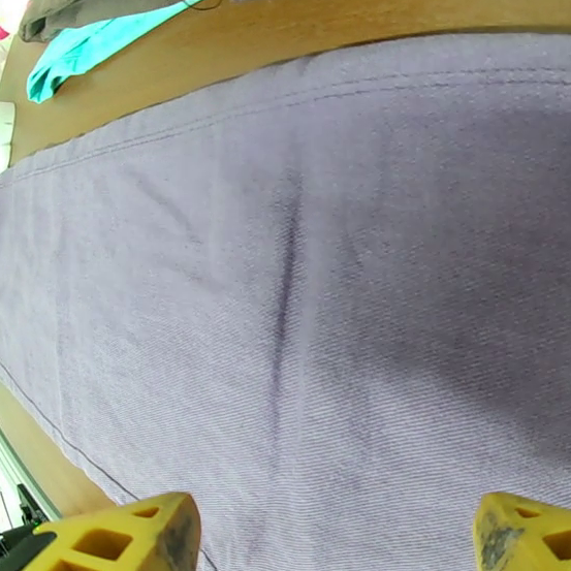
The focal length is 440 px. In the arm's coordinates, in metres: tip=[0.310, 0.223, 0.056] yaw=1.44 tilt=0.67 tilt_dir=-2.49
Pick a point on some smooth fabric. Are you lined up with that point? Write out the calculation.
Smooth fabric: at (389, 288)
Where the gripper would land if it went straight down: (425, 446)
Error right in the image ≈ -0.012 m
Error up in the image ≈ 0.049 m
Image right, in the arm's axes = (cos(yaw), sin(yaw)) = (cos(1.44), sin(1.44)) = (0.130, 0.991)
Image up, in the arm's axes = (-sin(yaw), cos(yaw)) = (-0.991, 0.130)
Move = error right * image right + error up * image up = -0.012 * (0.130, 0.991) + 0.049 * (-0.991, 0.130) = (-0.050, -0.006) m
New position = tip + move = (0.310, 0.223) + (-0.050, -0.006) = (0.260, 0.217) m
Length of the move = sqrt((-0.050)^2 + (-0.006)^2) = 0.050 m
Lined up (within 0.02 m)? 0.050 >= 0.02, so no
